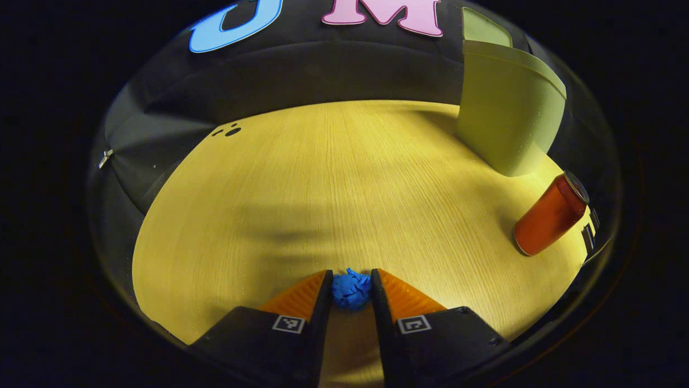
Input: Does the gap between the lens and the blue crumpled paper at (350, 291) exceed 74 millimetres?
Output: Yes
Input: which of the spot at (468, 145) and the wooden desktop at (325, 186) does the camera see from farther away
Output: The spot at (468, 145)
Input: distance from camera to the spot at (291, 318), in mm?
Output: 65 millimetres
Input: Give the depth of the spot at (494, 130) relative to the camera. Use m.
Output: 0.21 metres
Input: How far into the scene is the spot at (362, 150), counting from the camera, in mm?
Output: 293 millimetres
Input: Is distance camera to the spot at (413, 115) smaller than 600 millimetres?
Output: Yes
